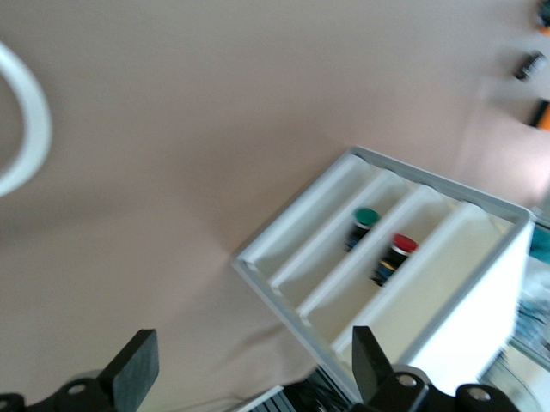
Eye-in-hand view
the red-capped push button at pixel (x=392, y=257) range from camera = 18.7 in
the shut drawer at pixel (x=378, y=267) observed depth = 19.1 in
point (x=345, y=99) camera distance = 20.4 in
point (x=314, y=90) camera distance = 18.8 in
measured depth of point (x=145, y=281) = 18.2 in
